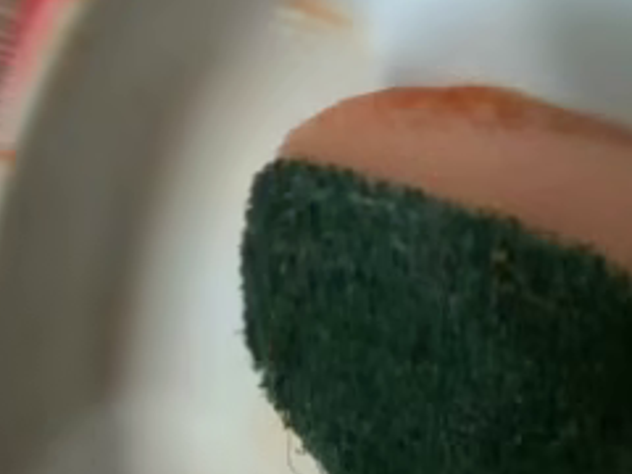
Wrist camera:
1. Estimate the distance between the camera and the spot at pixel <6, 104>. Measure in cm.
9.8 centimetres
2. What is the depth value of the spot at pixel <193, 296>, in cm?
9.8 centimetres
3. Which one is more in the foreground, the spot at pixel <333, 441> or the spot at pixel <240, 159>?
The spot at pixel <333, 441>
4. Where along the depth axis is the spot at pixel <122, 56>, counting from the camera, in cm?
8.7 centimetres
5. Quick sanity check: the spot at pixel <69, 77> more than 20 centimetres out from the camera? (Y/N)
N
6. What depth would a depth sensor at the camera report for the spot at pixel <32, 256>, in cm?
9.5 centimetres
